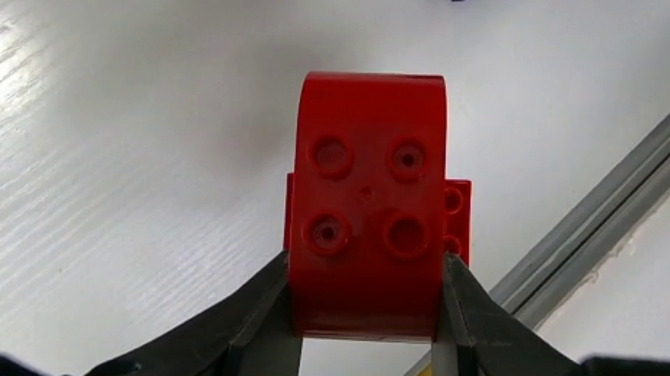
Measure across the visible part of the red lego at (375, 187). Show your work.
Actual span ≈ 5.8 cm
Endpoints: (371, 337), (379, 74)
Span in pixels = √((379 - 371)² + (337 - 74)²) = 263 px
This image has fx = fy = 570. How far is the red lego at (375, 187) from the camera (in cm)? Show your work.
Distance from the camera = focal length · actual span / span in pixels = 570 · 5.8 / 263 = 12.6 cm
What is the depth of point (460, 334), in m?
0.09
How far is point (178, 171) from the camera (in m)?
0.23
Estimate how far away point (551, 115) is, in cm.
31.9
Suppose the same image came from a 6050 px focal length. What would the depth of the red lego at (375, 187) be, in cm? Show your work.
Distance from the camera = focal length · actual span / span in pixels = 6050 · 5.8 / 263 = 133.4 cm
